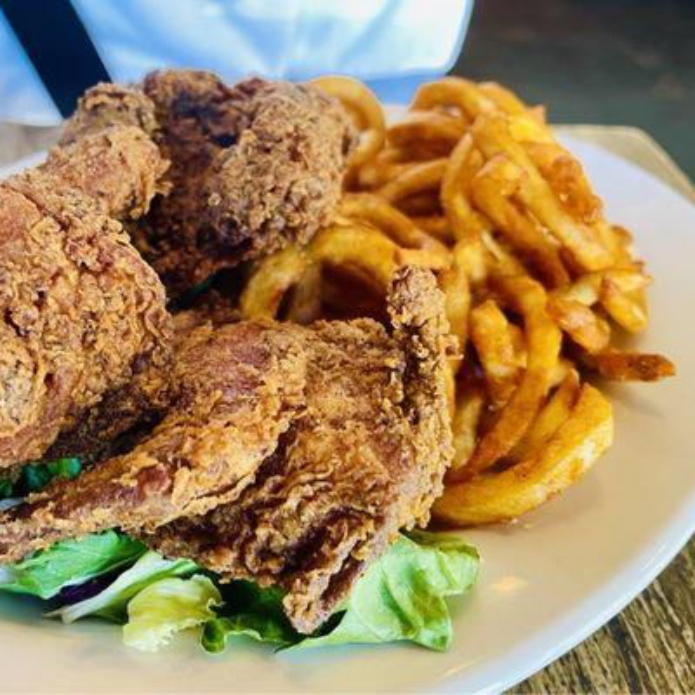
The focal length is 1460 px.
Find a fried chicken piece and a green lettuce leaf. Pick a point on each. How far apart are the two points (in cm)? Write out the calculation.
Fried chicken piece: at (268, 457), depth ≈ 36.1 cm
Green lettuce leaf: at (405, 595), depth ≈ 36.1 cm
Difference in the image plane ≈ 4.8 cm
Depth difference = 36.1 − 36.1 = 0.0 cm
Total distance = √(difference in the image plane² + depth difference²) = √(4.8² + 0.0²) = 4.8 cm
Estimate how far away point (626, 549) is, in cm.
37.4
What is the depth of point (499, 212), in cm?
46.1
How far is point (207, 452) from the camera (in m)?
0.347
